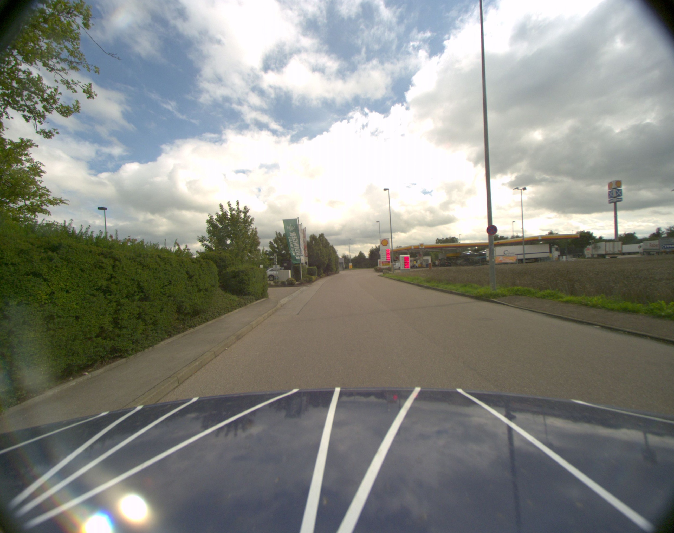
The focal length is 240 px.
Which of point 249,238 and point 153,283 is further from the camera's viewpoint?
point 249,238

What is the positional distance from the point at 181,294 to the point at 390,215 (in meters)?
31.5

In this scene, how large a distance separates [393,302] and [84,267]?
30.8 feet

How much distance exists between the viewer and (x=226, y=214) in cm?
2012

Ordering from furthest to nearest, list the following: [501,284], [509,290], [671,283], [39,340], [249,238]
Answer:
[249,238] → [501,284] → [509,290] → [671,283] → [39,340]

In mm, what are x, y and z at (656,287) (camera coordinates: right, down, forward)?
(8302, 491, 6172)

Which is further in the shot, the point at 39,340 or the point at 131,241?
the point at 131,241

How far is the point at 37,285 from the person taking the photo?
258 cm

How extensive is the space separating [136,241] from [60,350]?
27585mm

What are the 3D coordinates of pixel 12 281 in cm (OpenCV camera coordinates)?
(-330, 13, 240)

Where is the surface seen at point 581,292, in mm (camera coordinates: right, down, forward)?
(7705, 743, 7499)

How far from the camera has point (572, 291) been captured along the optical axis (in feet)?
25.5

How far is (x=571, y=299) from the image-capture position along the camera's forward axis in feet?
25.7

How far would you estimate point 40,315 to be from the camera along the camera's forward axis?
2.63 m

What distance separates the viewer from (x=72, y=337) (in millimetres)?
2935

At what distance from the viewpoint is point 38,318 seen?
258cm

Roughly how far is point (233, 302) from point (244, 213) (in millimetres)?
14856

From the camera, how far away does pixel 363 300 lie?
11.5 metres

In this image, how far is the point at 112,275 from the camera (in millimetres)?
3563

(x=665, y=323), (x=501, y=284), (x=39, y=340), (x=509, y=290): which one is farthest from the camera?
(x=501, y=284)

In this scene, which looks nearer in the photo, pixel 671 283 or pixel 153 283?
pixel 153 283

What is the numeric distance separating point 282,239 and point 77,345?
1229 inches

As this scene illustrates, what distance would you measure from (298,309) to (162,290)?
18.0 ft
